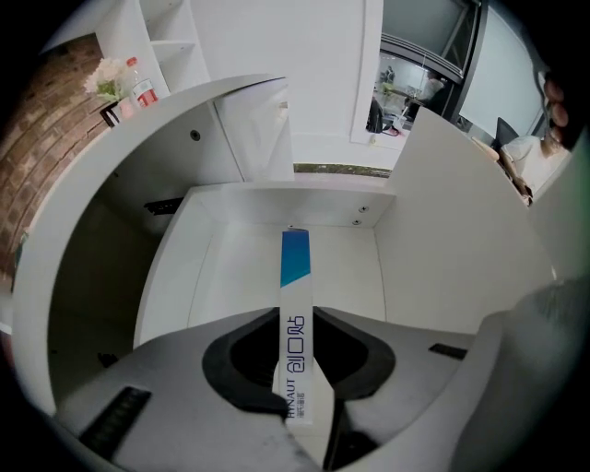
**How far from the camera would you say pixel (295, 152) is?
[a] 649mm [b] 1058mm**
b

**I need to know if pixel (374, 159) is closer than 2000mm to the camera.
[a] No [b] Yes**
b

**depth from camera for the slim blue-and-white box near (296, 259)
[a] 105mm [b] 151mm**
a

**What is the distance between the camera and pixel (317, 133)?
[a] 589mm [b] 907mm**
b

**Depth reading at pixel (402, 303)?
[a] 471mm [b] 138mm [c] 255mm**
b

